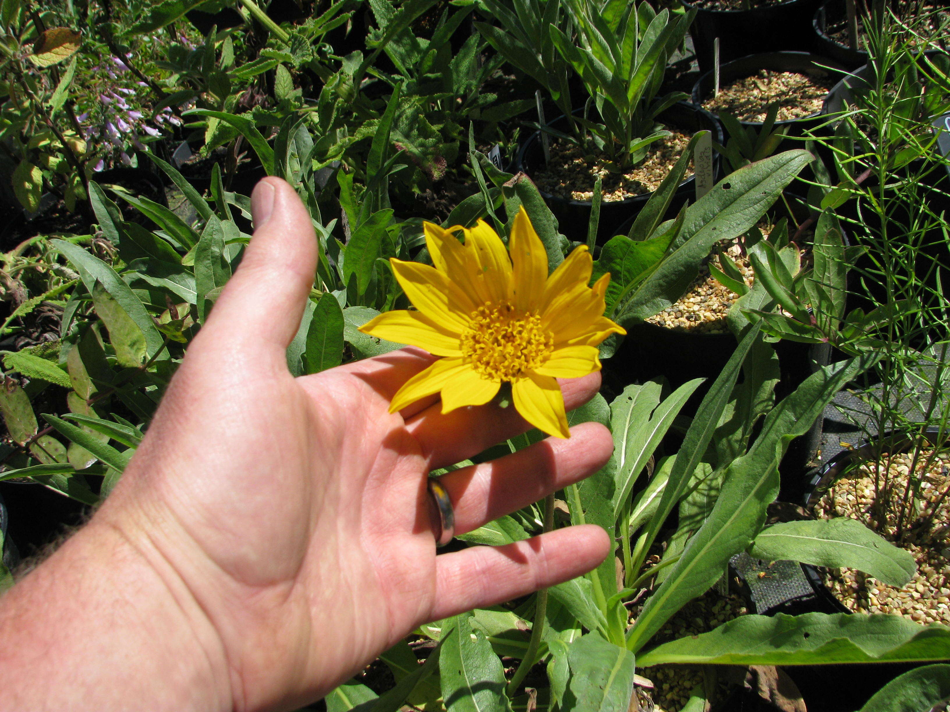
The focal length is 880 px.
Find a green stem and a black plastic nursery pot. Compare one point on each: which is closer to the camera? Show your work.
Green stem: pixel (538, 615), depth ≈ 40.4 cm
Black plastic nursery pot: pixel (618, 208), depth ≈ 65.0 cm
Comparison: 40.4 < 65.0
Answer: green stem
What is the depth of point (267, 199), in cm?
40.3
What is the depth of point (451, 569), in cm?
40.3
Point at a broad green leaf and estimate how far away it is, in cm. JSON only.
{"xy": [744, 498], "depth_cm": 41.9}
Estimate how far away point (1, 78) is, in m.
0.662
